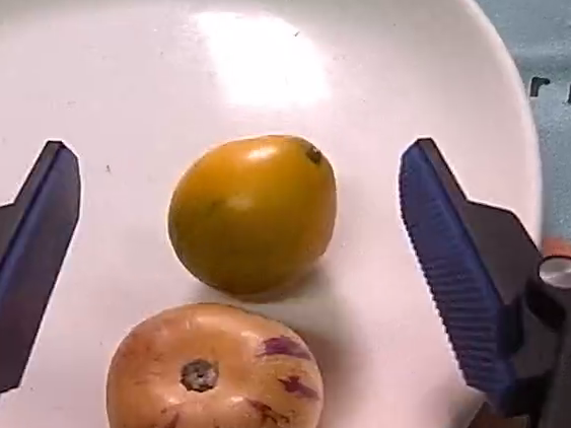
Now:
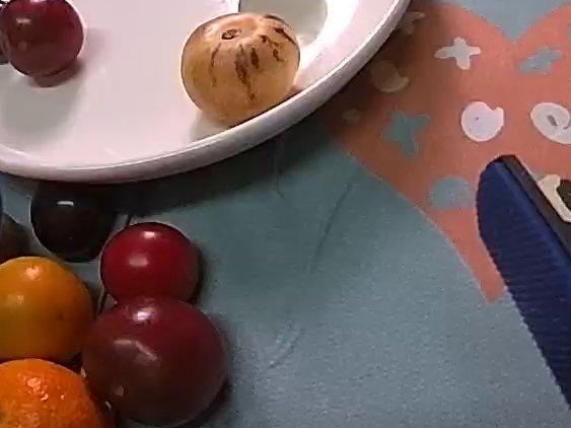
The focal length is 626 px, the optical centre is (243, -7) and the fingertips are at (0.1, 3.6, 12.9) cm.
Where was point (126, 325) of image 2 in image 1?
out of view
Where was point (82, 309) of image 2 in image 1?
out of view
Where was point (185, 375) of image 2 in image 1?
out of view
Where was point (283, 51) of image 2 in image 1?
[296, 426]
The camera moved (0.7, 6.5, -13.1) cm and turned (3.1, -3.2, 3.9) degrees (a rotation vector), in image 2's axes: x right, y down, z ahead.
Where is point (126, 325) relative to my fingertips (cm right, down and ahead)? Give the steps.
Same point in image 1: out of view, so can't triangulate
Depth ~ 15.2 cm
Right of the camera ~ -3.2 cm
Down from the camera ~ 9.1 cm
From the fingertips = (right, down, depth) - fingertips = (-3.2, 9.1, 15.2) - (0.1, 3.6, 12.9) = (-3.3, 5.5, 2.3) cm
If I closed now, would that point be between the fingertips? no
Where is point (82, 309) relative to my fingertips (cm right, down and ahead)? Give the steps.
Same point in image 1: out of view, so can't triangulate
Depth ~ 17.4 cm
Right of the camera ~ -5.0 cm
Down from the camera ~ 10.0 cm
From the fingertips = (right, down, depth) - fingertips = (-5.0, 10.0, 17.4) - (0.1, 3.6, 12.9) = (-5.1, 6.4, 4.5) cm
If I closed now, would that point be between the fingertips? no
